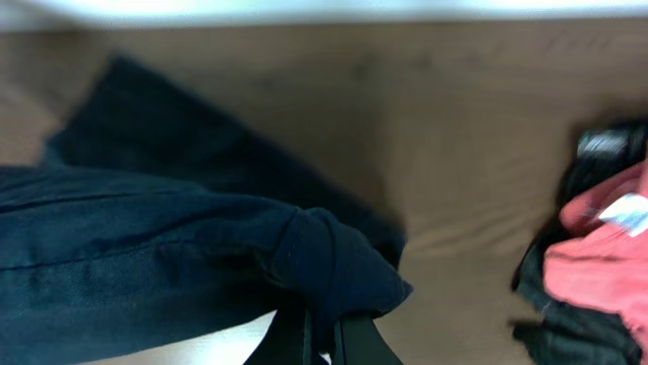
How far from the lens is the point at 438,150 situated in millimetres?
456

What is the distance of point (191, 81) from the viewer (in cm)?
46.7

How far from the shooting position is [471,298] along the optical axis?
0.42 m

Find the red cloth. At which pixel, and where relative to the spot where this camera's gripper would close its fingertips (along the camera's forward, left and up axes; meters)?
(597,252), offset (0.277, -0.317, -0.048)

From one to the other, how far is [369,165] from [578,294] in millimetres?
299

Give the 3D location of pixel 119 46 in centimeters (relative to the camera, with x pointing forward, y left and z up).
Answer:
(47.4, 29.3, 19.6)

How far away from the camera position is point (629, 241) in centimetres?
35.3

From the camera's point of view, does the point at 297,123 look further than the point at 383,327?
Yes

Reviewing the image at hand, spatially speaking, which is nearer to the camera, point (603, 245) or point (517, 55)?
point (603, 245)

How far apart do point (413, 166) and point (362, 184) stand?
0.244 ft

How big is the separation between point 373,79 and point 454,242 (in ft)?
0.83

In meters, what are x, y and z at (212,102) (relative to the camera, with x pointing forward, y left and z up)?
(0.463, 0.153, 0.110)

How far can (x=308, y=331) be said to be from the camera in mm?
69

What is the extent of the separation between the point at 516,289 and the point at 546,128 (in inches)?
9.02

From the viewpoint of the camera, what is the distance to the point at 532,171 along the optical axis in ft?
1.48

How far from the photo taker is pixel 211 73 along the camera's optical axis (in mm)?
470

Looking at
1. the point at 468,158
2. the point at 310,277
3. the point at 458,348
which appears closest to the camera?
the point at 310,277

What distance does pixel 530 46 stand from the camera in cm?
48.3

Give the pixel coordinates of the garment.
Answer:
(182,252)
